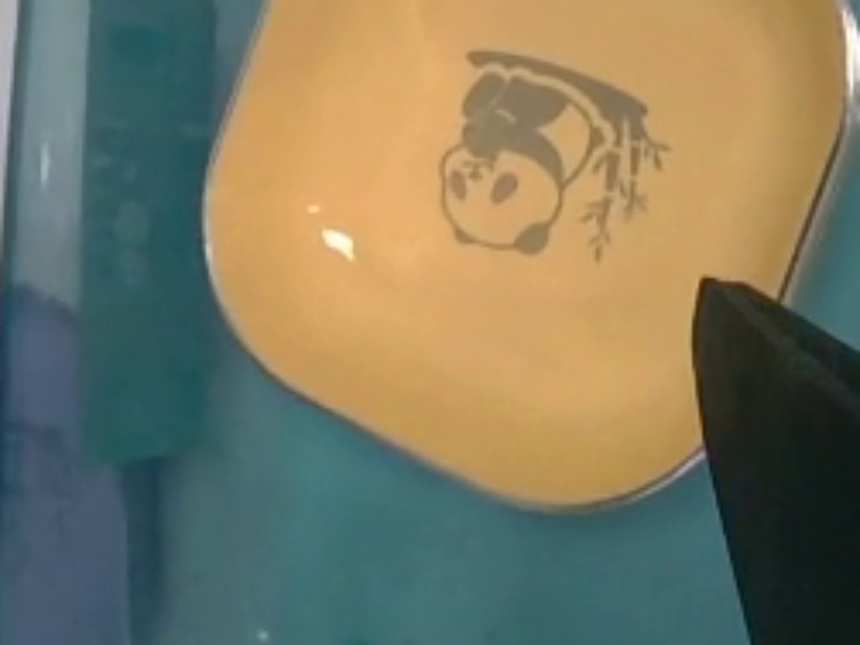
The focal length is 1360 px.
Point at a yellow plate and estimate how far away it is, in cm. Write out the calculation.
Position in the image: (553, 77)
Edge pixels: (250, 46), (796, 258)
Apparent span = √((796 − 250)² + (258 − 46)²) = 586 px
Actual span ≈ 14.1 cm
Depth = focal length × actual span / apparent span = 1360 × 14.1 / 586 = 32.7 cm
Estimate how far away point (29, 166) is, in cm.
32.9
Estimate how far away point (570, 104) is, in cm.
33.3
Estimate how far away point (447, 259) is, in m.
0.344
